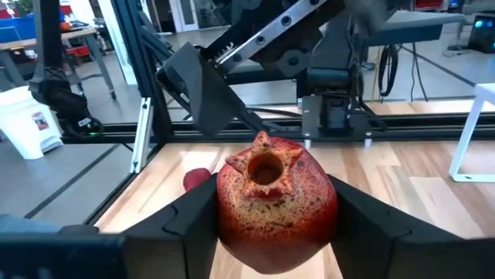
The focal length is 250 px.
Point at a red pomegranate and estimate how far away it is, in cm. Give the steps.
Position in the image: (275, 197)
Opposite edges: (231, 155), (313, 257)
Size in pixels = √((313 - 231)² + (257 - 155)²) = 131 px
True size ≈ 4.4 cm
Depth = focal length · true size / size in pixels = 250 · 4.4 / 131 = 8.4 cm
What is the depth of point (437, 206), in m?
0.315
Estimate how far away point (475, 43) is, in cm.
336.5
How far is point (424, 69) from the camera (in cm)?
306.0
